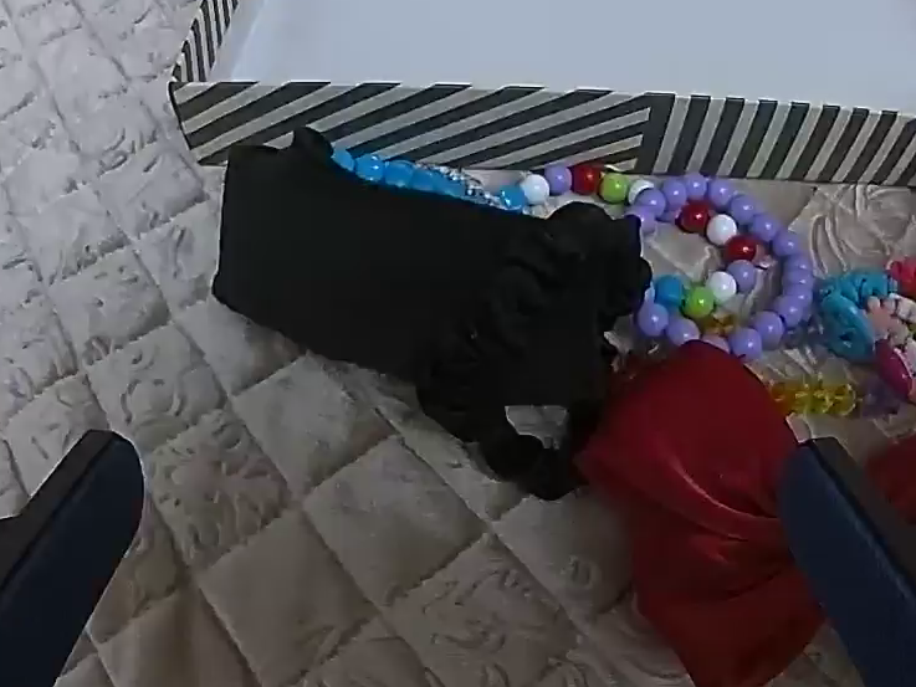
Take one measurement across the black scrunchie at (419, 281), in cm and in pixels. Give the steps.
True size ≈ 10.4 cm
Edges: (220, 220), (608, 366)
Size in pixels = sqrt((608 - 220)^2 + (366 - 220)^2) = 415 px
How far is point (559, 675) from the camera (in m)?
0.147
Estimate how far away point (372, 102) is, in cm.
22.3
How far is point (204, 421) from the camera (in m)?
0.189
